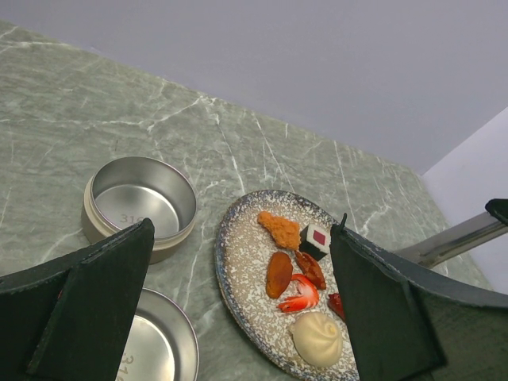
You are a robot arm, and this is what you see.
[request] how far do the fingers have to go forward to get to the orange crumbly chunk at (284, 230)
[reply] 15.0 cm.
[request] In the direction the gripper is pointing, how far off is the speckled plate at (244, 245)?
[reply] 12.4 cm.
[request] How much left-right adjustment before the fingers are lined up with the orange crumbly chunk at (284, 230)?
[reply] Right 4.7 cm.
